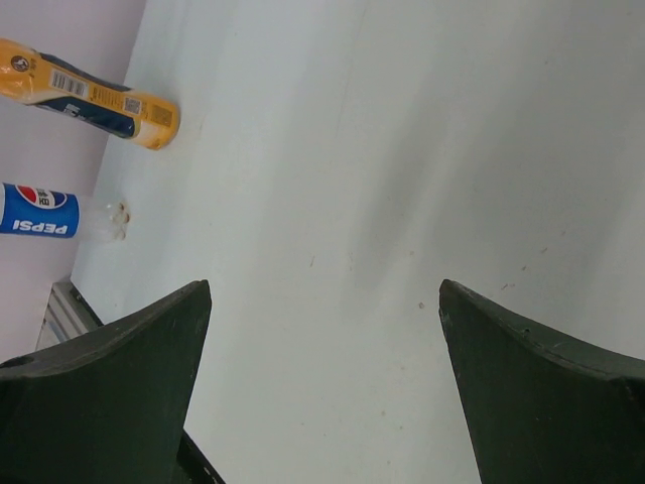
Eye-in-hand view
**What's the additional depth of the point at (283, 282) compared with the point at (594, 166)? Give it in cm.**
13.7 cm.

**What's the depth to the point at (213, 291)? Give it in cm.**
42.0 cm.

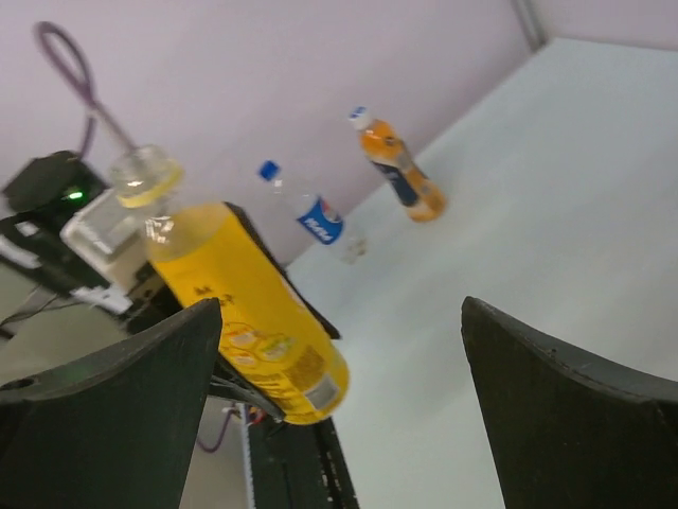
**What's the additional depth of the point at (29, 308) compared with the point at (174, 173)? Give it in cm.**
60.2 cm.

**What's the depth to the point at (434, 122)? Give it in cm.**
87.8 cm.

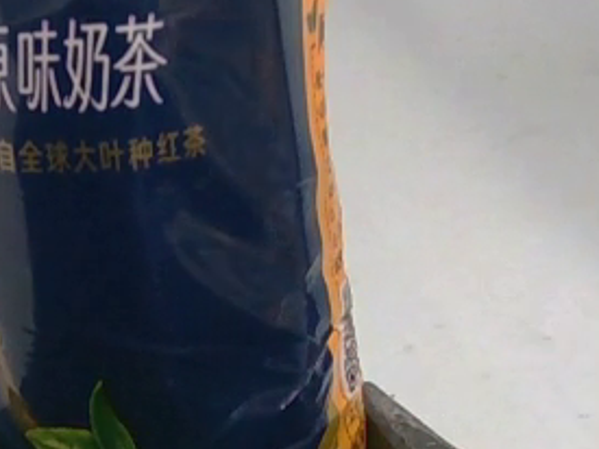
**What's the depth to the point at (508, 140)? Give it in cm.**
38.3 cm.

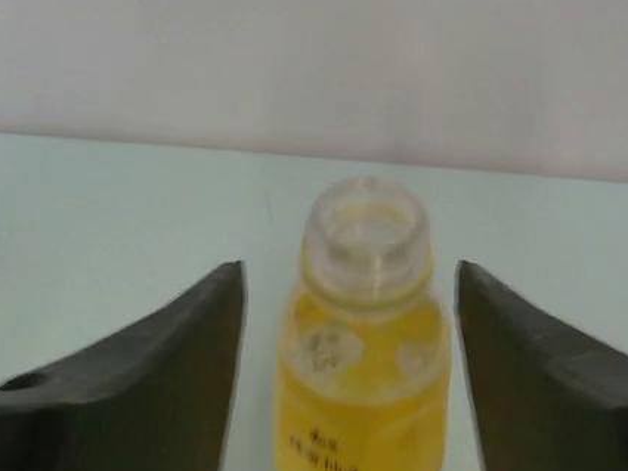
**What's the depth to the point at (278, 80)? Give it in cm.**
41.9 cm.

